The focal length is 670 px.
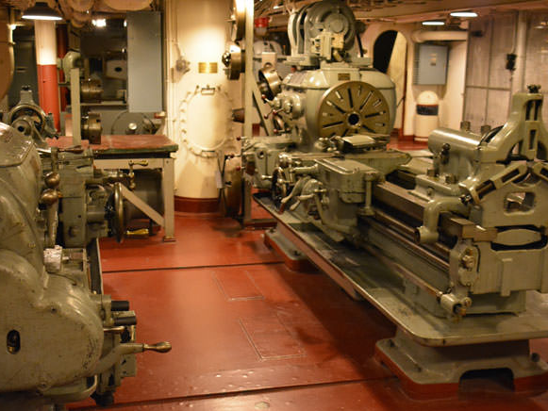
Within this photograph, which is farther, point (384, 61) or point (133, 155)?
point (384, 61)

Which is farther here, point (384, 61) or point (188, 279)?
point (384, 61)

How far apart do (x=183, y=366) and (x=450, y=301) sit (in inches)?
58.5

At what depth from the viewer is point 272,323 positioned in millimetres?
4272

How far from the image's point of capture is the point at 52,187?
8.29ft

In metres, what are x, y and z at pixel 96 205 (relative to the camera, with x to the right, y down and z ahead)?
(-1.00, 0.00, 3.73)

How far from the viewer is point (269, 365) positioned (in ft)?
12.1

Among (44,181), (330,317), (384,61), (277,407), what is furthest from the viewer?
(384,61)

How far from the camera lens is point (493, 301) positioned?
131 inches

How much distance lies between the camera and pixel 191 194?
706 centimetres

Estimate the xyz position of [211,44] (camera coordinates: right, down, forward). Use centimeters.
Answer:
(-63, -162, 674)

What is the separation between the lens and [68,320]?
1.79 metres

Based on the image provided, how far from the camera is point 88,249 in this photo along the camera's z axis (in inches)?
169

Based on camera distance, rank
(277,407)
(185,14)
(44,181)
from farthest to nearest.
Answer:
1. (185,14)
2. (277,407)
3. (44,181)

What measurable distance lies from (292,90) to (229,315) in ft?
6.98

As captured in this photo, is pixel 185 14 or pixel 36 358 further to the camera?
pixel 185 14

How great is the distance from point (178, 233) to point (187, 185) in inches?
32.3

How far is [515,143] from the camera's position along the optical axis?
120 inches

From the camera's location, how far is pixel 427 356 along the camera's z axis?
342cm

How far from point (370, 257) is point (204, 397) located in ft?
5.17

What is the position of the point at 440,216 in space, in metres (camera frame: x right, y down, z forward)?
(0.80, 0.05, 3.24)

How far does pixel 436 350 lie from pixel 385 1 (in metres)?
4.90

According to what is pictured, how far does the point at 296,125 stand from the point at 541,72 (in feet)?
11.5
